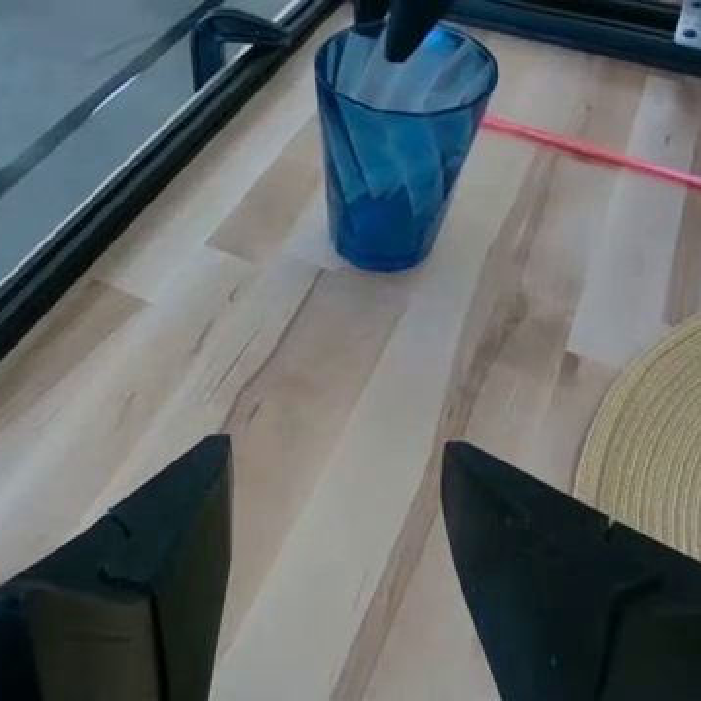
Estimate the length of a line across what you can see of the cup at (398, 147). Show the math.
True size ≈ 7.5 cm
Edges: (323, 150), (469, 146)
Size in the image = sqrt((469 - 323)^2 + (150 - 146)^2) = 146 px
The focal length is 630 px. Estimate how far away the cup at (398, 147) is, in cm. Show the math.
Distance = focal length * true size / size in the image = 630 * 7.5 / 146 = 32.4 cm
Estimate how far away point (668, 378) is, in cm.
32.6
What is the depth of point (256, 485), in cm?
30.1
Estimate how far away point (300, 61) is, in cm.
52.2
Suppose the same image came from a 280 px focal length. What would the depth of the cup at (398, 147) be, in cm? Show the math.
Distance = focal length * true size / size in the image = 280 * 7.5 / 146 = 14.4 cm
